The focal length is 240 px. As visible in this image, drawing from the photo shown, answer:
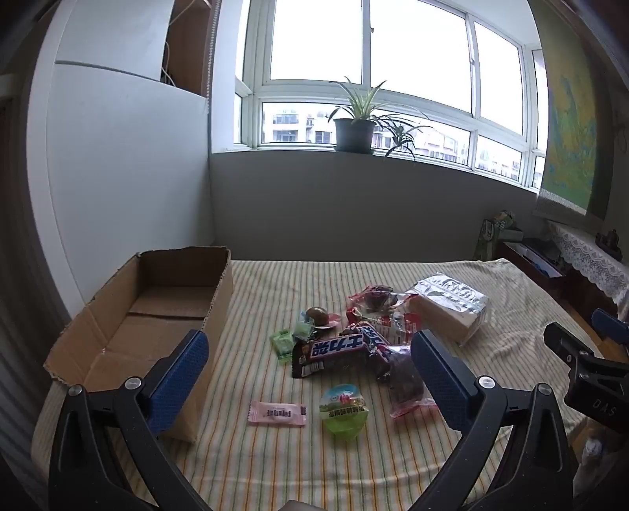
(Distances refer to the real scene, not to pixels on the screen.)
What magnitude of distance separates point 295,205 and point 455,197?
2.033 ft

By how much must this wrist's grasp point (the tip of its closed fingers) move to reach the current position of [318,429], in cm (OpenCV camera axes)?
(0.7, 10.5, 3.6)

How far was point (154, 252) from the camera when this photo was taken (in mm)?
320

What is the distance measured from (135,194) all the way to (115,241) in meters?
0.11

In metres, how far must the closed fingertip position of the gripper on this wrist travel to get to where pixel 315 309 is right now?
0.16

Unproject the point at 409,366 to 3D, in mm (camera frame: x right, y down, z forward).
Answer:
(89, 93, 188)

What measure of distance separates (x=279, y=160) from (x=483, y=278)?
0.67 meters

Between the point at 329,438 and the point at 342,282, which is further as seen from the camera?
the point at 342,282

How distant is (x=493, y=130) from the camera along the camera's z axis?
1.27 metres

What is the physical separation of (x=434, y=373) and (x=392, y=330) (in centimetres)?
19.9

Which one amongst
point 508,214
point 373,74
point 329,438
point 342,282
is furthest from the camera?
point 373,74

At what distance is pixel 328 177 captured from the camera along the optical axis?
2.504ft

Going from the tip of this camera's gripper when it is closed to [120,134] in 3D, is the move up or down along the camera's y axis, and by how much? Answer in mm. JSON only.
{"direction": "up", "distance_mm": 254}

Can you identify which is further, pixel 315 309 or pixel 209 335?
pixel 315 309

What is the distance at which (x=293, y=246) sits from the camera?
0.87m

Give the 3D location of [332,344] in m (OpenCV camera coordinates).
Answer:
(0.022, 0.081, 0.226)

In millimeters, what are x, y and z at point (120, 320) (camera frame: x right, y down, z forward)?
(-260, 81, 250)

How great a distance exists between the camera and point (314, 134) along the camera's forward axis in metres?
1.38

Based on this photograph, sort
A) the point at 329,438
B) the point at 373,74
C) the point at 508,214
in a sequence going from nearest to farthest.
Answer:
the point at 329,438, the point at 508,214, the point at 373,74

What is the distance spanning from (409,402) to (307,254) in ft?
2.40

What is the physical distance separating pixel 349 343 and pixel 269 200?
25.90 inches

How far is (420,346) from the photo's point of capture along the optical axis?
0.302ft

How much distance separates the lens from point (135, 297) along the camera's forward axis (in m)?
0.29

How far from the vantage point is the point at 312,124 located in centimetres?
135.0

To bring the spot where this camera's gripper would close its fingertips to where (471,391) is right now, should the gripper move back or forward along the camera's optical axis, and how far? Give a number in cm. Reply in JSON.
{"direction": "back", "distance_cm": 7.4}

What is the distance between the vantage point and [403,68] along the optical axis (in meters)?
1.15

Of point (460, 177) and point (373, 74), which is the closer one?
point (460, 177)
